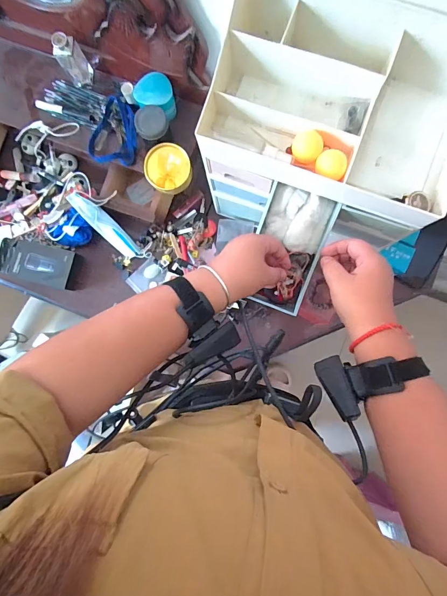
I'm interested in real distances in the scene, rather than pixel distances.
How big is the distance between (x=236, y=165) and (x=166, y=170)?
0.172m

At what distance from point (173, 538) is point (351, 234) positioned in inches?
19.70

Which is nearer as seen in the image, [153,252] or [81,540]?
[81,540]

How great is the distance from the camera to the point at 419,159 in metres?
0.451

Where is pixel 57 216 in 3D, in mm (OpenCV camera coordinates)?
(-357, -176, 726)

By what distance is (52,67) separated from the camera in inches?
26.19

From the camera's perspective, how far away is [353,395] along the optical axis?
366mm

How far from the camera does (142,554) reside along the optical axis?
0.501ft

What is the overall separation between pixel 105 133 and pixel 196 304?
0.460 meters

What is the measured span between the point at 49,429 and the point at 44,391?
0.032m

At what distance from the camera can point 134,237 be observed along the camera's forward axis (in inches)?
27.94

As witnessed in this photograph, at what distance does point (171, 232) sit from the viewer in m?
0.728

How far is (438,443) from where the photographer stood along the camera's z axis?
30.8 cm

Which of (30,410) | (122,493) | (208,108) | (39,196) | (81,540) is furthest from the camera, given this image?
(39,196)

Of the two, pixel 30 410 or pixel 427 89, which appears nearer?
pixel 30 410

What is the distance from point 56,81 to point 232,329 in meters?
0.625

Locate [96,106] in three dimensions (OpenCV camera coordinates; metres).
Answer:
(-0.244, -0.368, 0.649)

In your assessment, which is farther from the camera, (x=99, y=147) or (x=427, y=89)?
(x=99, y=147)

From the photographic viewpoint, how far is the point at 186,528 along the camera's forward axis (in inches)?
6.55

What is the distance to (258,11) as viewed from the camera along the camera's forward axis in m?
0.437

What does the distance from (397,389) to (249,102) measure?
0.398m

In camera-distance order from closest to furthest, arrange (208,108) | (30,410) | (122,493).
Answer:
(122,493) → (30,410) → (208,108)

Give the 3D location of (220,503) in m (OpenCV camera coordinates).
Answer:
(-0.002, 0.114, 0.188)
